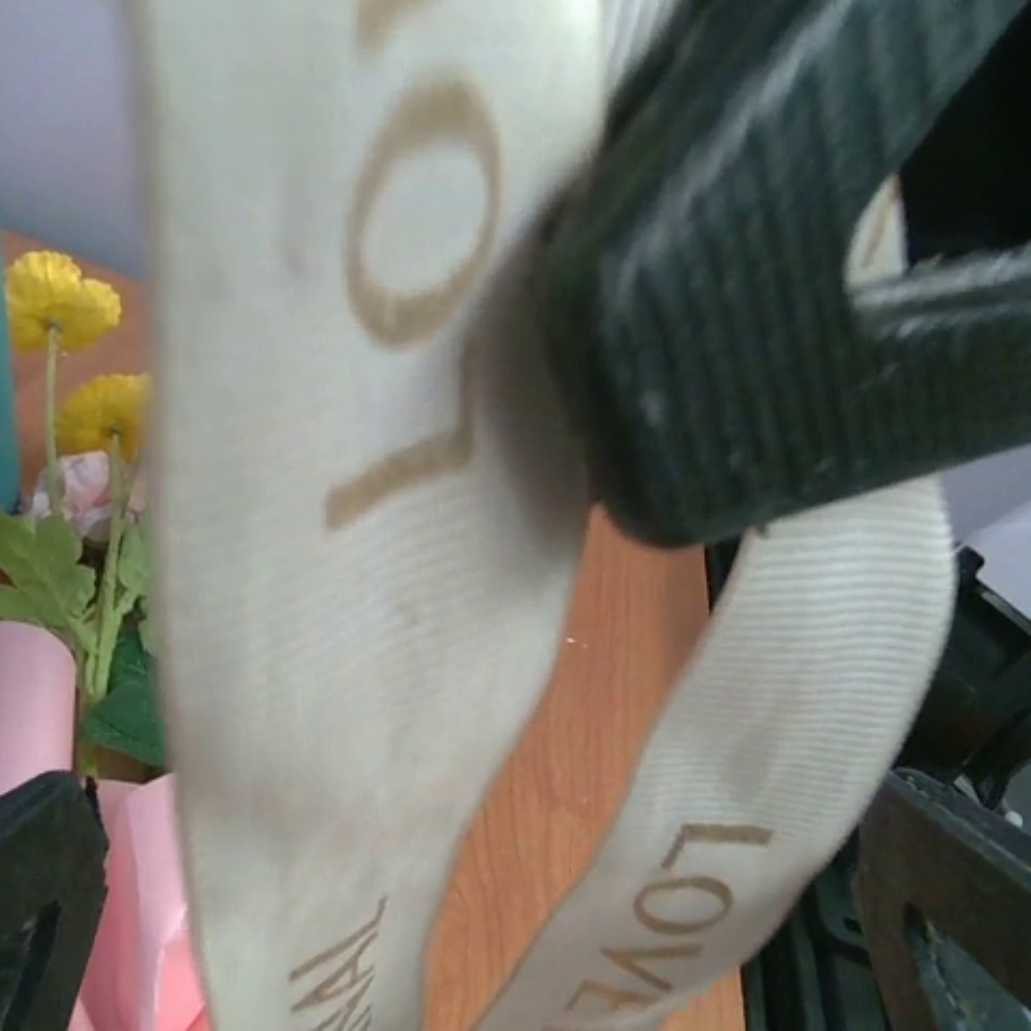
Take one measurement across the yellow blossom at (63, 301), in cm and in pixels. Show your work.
Real size ≈ 5.2 cm
Edge pixels: (63, 254), (63, 351)
Apparent size = 351 − 254 = 97 px
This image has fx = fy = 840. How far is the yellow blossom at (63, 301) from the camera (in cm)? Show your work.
Depth = focal length × real size ÷ apparent size = 840 × 5.2 ÷ 97 = 45.0 cm
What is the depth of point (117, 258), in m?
0.710
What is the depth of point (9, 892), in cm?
7.7
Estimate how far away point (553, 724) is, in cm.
43.7
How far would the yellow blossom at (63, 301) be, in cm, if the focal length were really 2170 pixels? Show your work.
Depth = focal length × real size ÷ apparent size = 2170 × 5.2 ÷ 97 = 116.3 cm
